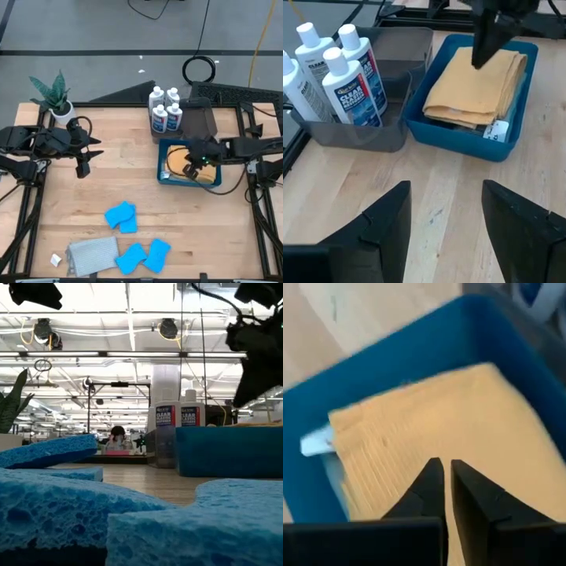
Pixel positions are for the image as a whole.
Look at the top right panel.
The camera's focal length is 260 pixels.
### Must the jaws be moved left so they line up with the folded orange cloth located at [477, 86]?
No

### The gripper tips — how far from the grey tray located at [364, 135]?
33.4 cm

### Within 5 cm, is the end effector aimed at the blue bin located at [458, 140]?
No

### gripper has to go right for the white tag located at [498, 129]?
Yes

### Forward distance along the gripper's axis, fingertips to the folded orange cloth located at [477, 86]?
35.1 cm

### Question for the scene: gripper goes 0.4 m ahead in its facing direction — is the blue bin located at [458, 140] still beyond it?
No

